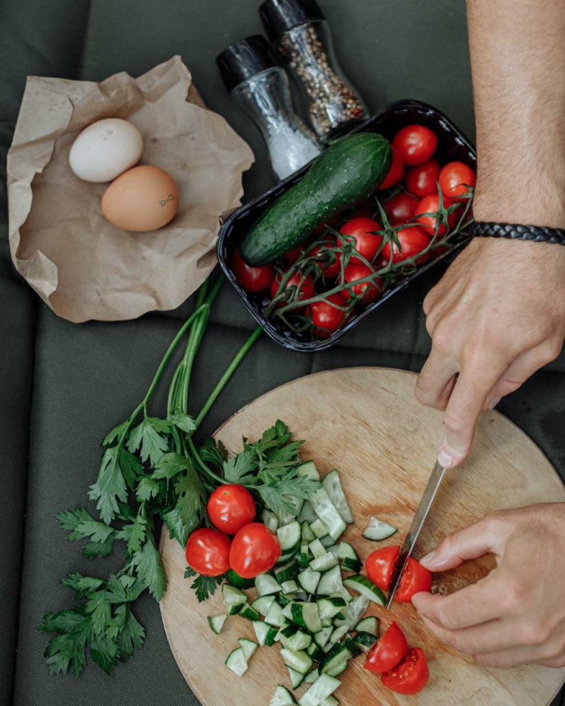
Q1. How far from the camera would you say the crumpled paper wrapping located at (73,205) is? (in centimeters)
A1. 80.1 centimeters.

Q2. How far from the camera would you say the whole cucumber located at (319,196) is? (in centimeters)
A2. 73.2 centimeters.

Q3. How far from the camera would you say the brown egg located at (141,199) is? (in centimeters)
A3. 76.7 centimeters.

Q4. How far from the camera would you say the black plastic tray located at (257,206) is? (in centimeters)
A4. 76.3 centimeters.

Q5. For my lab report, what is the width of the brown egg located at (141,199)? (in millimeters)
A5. 46 millimeters.

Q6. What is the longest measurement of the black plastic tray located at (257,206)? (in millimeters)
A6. 193 millimeters.

